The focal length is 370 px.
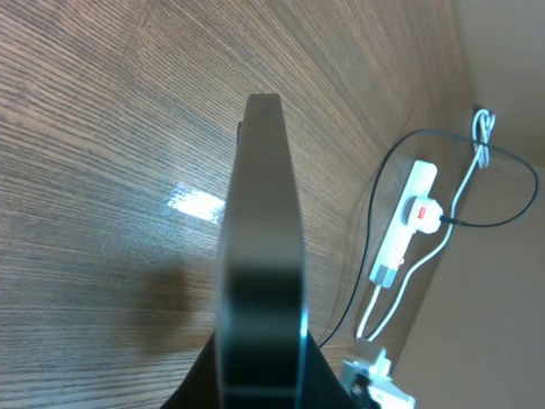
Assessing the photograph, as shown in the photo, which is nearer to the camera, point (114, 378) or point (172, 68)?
point (172, 68)

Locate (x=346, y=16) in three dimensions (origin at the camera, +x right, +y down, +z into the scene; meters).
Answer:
(0.067, -0.170, 0.333)

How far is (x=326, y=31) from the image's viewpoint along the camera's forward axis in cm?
31.7

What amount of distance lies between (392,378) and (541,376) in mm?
299

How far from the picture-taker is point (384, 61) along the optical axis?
1.348 feet

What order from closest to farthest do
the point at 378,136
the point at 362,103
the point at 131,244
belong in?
the point at 131,244 → the point at 362,103 → the point at 378,136

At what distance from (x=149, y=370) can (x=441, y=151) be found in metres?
0.594

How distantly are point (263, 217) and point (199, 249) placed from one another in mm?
225

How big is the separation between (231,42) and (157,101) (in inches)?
2.68

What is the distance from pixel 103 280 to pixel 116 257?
1.6 centimetres

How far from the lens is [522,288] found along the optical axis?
812 millimetres

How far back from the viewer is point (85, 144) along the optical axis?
19.2cm

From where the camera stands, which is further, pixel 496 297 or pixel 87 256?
pixel 496 297

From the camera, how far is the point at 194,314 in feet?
0.978

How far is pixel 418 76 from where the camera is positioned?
49.2cm

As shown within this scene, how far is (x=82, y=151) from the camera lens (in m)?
0.192

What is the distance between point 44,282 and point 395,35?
411mm

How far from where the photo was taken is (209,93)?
0.801 feet

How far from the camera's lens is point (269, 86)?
0.285m

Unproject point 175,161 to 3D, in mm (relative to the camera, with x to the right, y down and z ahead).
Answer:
(-64, -28, 240)

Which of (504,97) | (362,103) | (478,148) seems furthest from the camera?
(478,148)

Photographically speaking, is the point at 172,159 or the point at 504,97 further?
the point at 504,97

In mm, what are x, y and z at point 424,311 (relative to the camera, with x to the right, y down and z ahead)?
(366, 260, 898)
